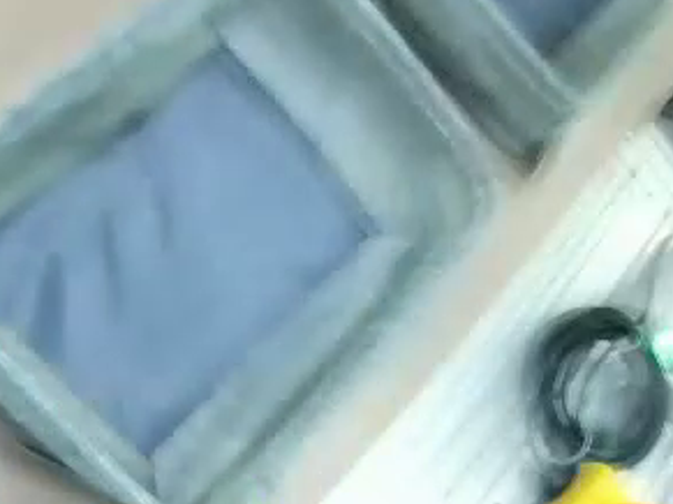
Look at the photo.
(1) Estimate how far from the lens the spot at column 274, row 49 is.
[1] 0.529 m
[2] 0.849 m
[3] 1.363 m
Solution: [1] 0.529 m
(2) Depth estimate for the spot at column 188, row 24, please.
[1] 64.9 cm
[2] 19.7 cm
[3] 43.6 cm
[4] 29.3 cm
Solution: [3] 43.6 cm
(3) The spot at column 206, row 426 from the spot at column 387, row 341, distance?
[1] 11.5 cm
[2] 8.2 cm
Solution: [1] 11.5 cm
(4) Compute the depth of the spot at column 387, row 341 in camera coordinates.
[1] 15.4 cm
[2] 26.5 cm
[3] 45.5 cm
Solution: [3] 45.5 cm
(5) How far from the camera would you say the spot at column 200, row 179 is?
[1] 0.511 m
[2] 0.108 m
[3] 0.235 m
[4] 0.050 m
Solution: [1] 0.511 m
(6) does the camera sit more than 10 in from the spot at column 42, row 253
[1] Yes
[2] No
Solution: [1] Yes
